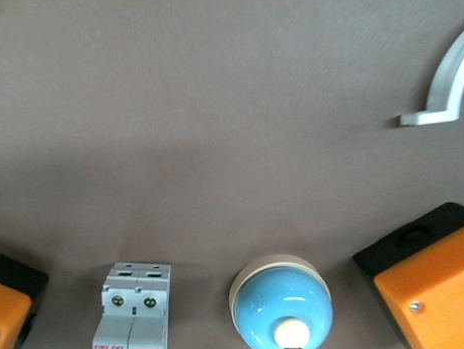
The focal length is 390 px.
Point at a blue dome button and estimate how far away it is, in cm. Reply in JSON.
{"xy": [282, 307], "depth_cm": 22.1}
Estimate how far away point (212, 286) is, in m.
0.26
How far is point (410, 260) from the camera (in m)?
0.22
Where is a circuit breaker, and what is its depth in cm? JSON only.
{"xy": [131, 336], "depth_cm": 20.0}
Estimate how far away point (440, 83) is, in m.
0.21
